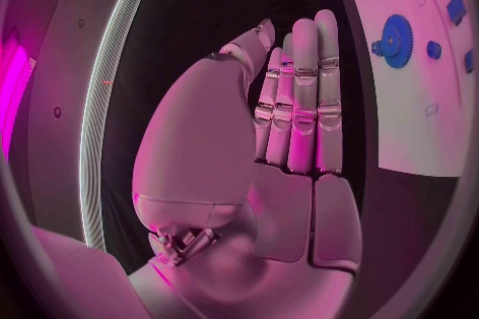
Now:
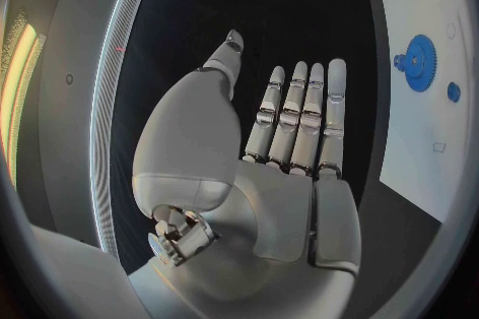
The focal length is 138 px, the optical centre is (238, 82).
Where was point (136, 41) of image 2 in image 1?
[124, 73]
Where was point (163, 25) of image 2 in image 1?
[150, 57]
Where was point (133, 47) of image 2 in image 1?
[121, 80]
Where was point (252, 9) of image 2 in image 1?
[235, 33]
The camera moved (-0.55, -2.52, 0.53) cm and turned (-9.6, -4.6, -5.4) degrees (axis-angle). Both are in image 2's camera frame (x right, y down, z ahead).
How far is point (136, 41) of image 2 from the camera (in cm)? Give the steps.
In image 1: (124, 73)
Lens distortion: too large to triangulate
Depth by eye ≈ 103.9 cm
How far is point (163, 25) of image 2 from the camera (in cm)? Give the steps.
In image 1: (150, 57)
Lens distortion: too large to triangulate
Depth by eye ≈ 88.3 cm
